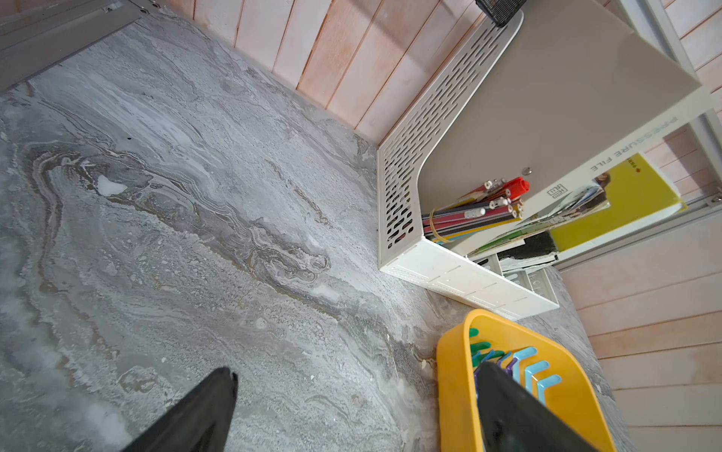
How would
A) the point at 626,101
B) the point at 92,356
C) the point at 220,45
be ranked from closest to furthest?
the point at 92,356, the point at 626,101, the point at 220,45

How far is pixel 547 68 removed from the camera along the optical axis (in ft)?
0.837

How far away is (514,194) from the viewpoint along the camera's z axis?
0.242 metres

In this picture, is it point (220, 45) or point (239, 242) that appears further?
point (220, 45)

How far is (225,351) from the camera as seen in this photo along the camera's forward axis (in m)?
0.217

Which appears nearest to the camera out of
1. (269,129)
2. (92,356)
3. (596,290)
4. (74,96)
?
(92,356)

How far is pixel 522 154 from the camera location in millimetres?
265

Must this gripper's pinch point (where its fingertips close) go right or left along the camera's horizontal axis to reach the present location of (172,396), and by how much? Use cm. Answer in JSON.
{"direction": "left", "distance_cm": 13.5}

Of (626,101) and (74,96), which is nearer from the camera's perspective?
(626,101)

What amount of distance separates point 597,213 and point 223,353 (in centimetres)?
51.0

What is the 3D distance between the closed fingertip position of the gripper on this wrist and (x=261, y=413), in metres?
0.167

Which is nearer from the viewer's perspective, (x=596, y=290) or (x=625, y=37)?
(x=625, y=37)

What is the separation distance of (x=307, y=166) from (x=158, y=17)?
0.284 meters

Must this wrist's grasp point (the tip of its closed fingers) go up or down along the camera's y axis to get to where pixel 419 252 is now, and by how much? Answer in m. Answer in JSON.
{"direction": "up", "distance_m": 0.026}

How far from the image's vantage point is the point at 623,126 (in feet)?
0.657

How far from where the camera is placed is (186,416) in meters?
0.069

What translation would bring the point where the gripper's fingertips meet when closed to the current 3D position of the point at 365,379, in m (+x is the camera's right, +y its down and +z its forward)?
(0.012, 0.100, 0.179)

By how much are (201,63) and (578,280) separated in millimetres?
1017

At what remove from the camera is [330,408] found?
0.242 m

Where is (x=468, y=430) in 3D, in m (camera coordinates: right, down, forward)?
(0.113, 0.186, 0.252)

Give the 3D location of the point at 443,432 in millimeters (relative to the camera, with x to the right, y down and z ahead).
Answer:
(101, 213, 286)

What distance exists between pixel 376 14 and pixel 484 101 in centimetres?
23.3

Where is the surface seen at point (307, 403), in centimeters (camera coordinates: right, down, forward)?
(-4.3, 14.9, 23.4)

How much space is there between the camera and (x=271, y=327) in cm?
24.5

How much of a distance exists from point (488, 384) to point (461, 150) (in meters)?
0.299

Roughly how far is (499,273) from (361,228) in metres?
0.210

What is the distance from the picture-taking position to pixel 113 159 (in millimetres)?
239
